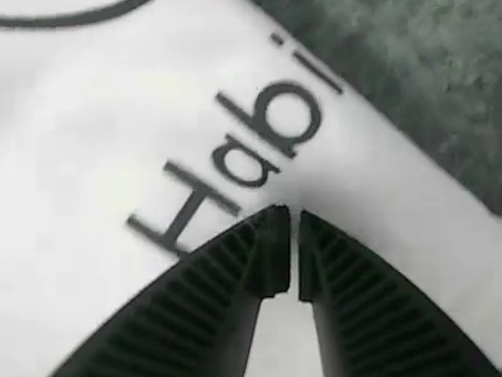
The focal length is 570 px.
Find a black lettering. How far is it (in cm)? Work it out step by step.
Position in the image: (256, 120)
Edge pixels: (254, 130), (292, 83)
Apparent size = sqrt((292 - 254)**2 + (130 - 83)**2) = 60 px
Physical size ~ 1.3 cm
Depth = focal length * physical size / apparent size = 570 * 1.3 / 60 = 12.3 cm
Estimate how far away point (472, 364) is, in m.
0.08
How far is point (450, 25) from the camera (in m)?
0.12
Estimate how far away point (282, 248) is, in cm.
12.0
